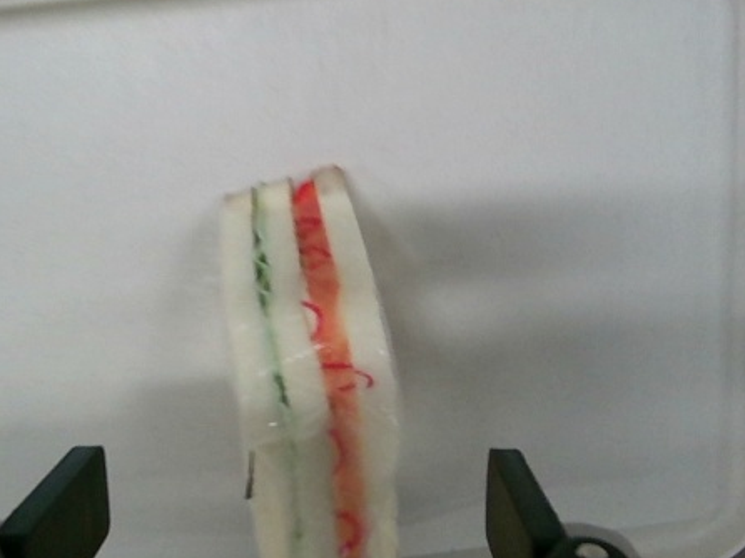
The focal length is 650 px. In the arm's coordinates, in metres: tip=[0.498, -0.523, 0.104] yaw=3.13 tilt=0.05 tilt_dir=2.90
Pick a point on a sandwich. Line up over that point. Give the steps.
Sandwich: at (313, 411)
Where the gripper would land: (304, 405)
Offset right in the picture ≈ 0.002 m
Offset up in the picture ≈ -0.002 m
Picture right, in the arm's axes = (cos(yaw), sin(yaw)) = (cos(3.13), sin(3.13)) = (-1.000, 0.012)
Picture up, in the arm's axes = (-sin(yaw), cos(yaw)) = (-0.012, -1.000)
Move = offset right × picture right + offset up × picture up = 0.002 × (-1.000, 0.012) + (-0.002) × (-0.012, -1.000) = (-0.002, 0.002) m
New position = tip + move = (0.498, -0.523) + (-0.002, 0.002) = (0.496, -0.521) m
Length of the move = √((-0.002)² + 0.002²) = 0.003 m
Already lined up (within 0.02 m)? 0.003 < 0.02, so yes
